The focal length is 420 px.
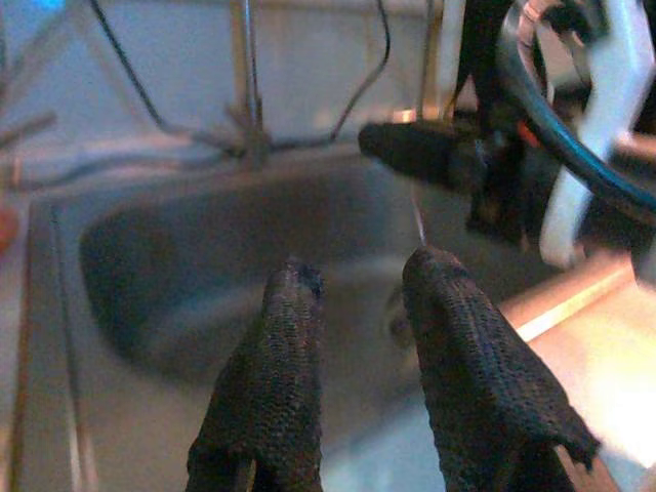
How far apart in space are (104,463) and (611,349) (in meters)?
0.258

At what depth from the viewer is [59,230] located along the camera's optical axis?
373mm

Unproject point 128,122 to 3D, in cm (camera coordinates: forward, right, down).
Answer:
(49.7, -24.4, -15.2)

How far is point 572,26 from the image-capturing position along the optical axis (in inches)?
5.34

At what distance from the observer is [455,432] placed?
6.6cm

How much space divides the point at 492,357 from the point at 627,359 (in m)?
0.216

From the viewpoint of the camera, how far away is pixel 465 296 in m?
0.076

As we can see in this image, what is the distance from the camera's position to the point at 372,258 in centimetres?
64.1

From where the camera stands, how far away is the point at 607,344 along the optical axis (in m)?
0.236

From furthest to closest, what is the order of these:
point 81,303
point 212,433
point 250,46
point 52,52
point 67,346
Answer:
point 250,46
point 52,52
point 81,303
point 67,346
point 212,433

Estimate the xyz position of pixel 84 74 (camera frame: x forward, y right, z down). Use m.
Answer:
(0.452, -0.271, -0.192)

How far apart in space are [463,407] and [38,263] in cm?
35.5

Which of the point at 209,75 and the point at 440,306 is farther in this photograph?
the point at 209,75

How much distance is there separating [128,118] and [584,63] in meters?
0.494

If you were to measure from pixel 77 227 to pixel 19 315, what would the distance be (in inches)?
5.80

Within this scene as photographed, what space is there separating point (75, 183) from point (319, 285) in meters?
0.484

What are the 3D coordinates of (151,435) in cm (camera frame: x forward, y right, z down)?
(17.6, -7.6, 7.9)

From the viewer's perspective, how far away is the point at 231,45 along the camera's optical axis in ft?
1.707

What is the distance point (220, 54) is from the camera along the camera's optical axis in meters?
0.518

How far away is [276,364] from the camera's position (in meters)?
0.065

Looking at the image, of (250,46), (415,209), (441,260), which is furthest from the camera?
(415,209)

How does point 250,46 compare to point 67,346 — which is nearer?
point 67,346

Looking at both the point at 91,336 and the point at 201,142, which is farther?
the point at 201,142
